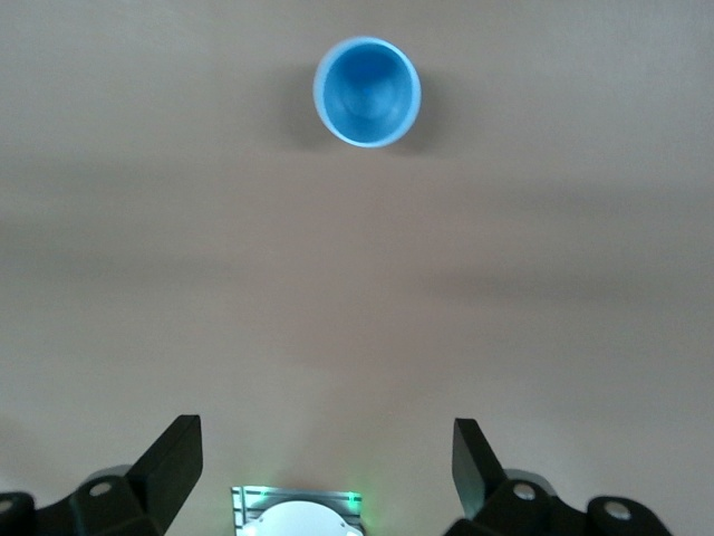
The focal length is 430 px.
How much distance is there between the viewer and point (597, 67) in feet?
1.368

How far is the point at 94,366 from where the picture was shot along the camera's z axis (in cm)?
56.4

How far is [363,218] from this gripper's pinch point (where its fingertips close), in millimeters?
338

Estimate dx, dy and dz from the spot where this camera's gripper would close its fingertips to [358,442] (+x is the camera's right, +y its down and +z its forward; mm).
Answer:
(9, 184, 444)

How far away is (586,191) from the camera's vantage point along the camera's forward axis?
46.4 cm

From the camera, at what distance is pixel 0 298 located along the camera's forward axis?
52.6cm

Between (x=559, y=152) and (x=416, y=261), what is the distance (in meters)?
0.190

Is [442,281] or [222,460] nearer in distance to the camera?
[442,281]

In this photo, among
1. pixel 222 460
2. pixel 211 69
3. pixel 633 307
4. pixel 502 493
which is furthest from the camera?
pixel 222 460

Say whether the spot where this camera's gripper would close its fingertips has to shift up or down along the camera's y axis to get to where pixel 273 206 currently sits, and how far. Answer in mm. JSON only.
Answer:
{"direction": "up", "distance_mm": 130}

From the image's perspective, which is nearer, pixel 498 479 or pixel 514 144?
pixel 498 479

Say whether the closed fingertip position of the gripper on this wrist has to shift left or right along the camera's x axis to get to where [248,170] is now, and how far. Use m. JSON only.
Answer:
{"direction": "left", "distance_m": 0.109}

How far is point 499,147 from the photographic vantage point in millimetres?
448

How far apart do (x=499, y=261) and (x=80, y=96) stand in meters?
0.479

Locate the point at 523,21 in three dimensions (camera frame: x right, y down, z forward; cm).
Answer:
(15.4, -23.3, 40.3)

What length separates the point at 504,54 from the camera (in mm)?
414

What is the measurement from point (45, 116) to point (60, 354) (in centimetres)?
30.0

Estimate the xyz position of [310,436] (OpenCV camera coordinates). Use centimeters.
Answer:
(-6.9, 23.3, 60.5)

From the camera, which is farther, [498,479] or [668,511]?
[668,511]

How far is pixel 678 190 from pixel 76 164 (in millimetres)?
651

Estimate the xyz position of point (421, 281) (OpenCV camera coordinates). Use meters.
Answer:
(0.072, 0.014, 0.509)

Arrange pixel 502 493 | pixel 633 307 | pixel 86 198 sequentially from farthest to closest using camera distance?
pixel 633 307, pixel 86 198, pixel 502 493

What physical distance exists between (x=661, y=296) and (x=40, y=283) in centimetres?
74.6

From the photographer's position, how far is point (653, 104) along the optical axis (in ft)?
1.408

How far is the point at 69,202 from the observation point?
0.477m

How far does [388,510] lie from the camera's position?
66.4cm

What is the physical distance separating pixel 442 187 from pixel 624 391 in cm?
37.5
